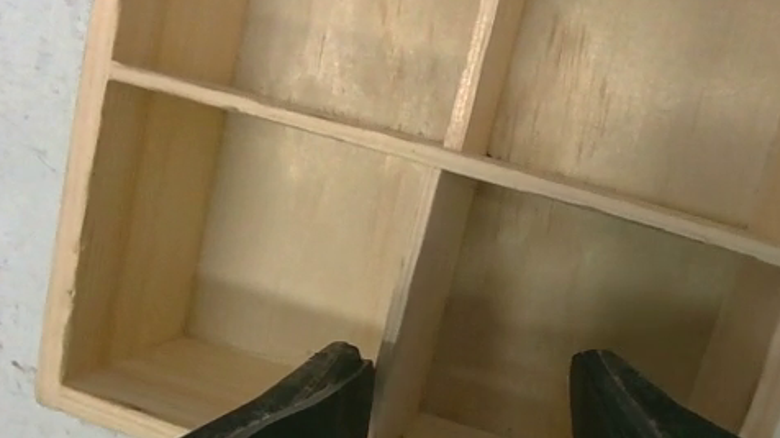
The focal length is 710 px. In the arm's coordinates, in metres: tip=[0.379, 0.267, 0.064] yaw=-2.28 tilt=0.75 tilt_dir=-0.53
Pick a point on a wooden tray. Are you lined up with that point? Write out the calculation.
Wooden tray: pixel (443, 220)
Going straight down, the gripper lands at: (501, 311)
Offset right in the image: about -0.009 m
Offset up in the image: about 0.027 m
Image right, in the arm's axes = (cos(yaw), sin(yaw)) = (cos(-2.28), sin(-2.28)) = (-0.651, -0.759)
Image up, in the arm's axes = (-sin(yaw), cos(yaw)) = (0.759, -0.651)
Move = offset right * image right + offset up * image up = -0.009 * (-0.651, -0.759) + 0.027 * (0.759, -0.651) = (0.026, -0.011) m
Goal = tip + move = (0.379, 0.267) + (0.026, -0.011) = (0.405, 0.256) m
Length of the move = sqrt(0.026^2 + (-0.011)^2) = 0.028 m
Lined up (within 0.02 m)? 0.028 >= 0.02, so no
